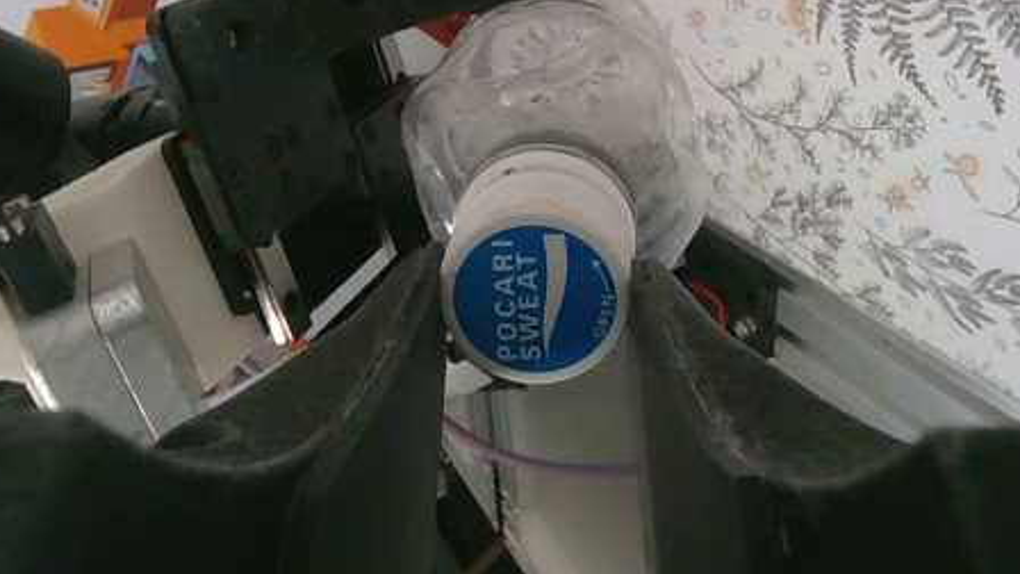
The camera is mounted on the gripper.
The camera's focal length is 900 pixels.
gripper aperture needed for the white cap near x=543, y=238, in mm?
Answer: 27 millimetres
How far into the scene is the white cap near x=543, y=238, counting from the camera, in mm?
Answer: 130 millimetres
